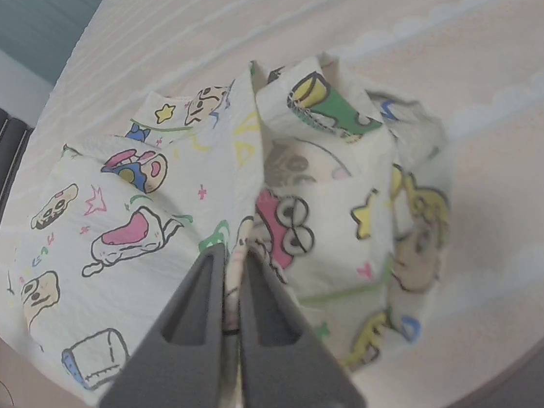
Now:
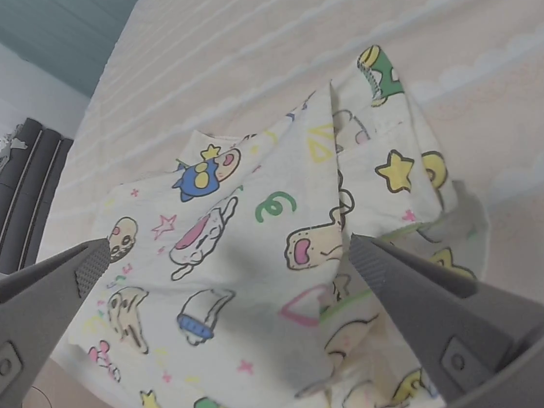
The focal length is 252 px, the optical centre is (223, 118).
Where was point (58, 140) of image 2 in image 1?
[24, 131]
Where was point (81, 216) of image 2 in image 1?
[35, 193]
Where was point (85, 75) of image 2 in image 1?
[55, 65]
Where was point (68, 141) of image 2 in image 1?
[32, 129]
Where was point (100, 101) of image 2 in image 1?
[65, 81]
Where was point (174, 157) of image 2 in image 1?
[129, 118]
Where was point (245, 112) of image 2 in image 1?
[202, 72]
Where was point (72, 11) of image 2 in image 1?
out of view
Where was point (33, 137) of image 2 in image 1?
out of view
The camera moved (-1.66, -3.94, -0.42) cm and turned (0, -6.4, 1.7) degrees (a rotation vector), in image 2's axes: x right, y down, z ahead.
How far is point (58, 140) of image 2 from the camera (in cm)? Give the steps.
Match in image 1: (24, 131)
Lens distortion: too large to triangulate
Depth by eye ≈ 188.9 cm
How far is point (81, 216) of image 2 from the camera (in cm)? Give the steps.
Match in image 1: (35, 193)
Lens distortion: too large to triangulate
Depth by eye ≈ 40.2 cm
